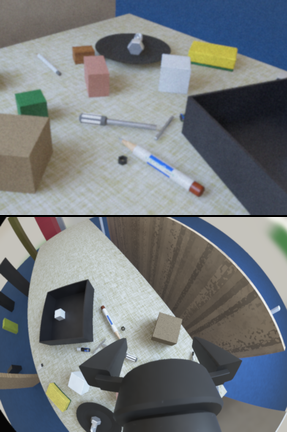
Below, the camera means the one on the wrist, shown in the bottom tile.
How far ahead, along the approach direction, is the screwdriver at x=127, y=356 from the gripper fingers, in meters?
0.140 m or so.
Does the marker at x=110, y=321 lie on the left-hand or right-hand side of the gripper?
Hmm, left.
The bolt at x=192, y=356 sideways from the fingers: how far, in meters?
It comes to 0.126 m right.
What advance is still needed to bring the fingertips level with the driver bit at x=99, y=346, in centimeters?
Close to 15.9 cm.
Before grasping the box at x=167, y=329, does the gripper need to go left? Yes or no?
No.
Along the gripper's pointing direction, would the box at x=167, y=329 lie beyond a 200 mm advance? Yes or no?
No.
